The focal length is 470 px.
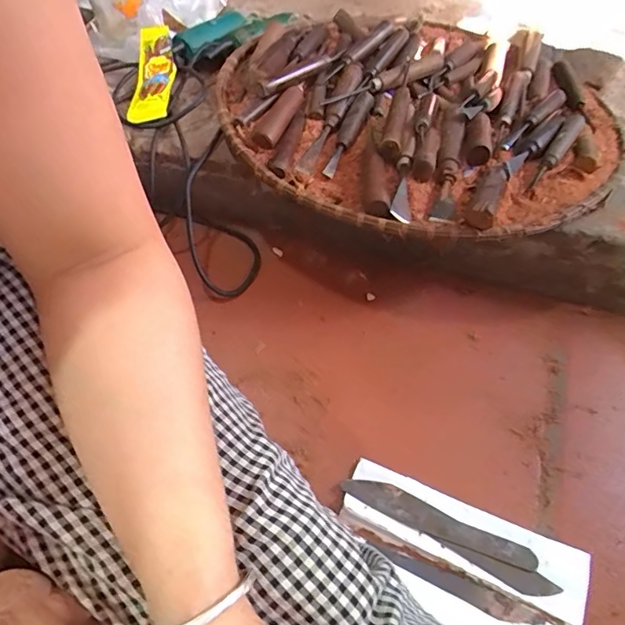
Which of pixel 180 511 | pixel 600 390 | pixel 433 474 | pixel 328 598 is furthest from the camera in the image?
pixel 600 390

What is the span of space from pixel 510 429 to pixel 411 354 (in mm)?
125

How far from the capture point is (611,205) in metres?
0.52

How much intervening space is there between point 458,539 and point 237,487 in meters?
0.25

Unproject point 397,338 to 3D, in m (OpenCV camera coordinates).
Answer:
(0.097, 0.030, 0.533)

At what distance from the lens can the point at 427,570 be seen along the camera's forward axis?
0.39m

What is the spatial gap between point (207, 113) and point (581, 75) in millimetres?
633

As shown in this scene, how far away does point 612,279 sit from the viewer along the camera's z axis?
53.6 cm

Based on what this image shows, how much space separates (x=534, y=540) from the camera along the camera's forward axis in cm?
41.1

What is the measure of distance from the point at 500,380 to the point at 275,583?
35.6cm

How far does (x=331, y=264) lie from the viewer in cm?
58.9

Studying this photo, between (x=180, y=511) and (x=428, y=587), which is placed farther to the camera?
(x=428, y=587)

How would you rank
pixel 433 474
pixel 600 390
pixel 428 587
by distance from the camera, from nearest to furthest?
1. pixel 428 587
2. pixel 433 474
3. pixel 600 390

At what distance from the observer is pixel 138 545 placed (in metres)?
0.21

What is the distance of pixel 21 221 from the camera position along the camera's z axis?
0.23 meters

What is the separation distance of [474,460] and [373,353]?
148 mm

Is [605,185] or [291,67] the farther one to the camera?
[291,67]

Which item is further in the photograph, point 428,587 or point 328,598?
point 428,587

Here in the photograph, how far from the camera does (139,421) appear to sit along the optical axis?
230mm

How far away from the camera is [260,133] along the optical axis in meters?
0.54

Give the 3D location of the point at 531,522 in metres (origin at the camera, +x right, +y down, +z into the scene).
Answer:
(0.197, 0.189, 0.421)

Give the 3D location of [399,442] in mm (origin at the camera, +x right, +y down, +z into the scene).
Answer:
(85, 128, 460)

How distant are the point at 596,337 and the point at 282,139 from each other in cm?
43.0
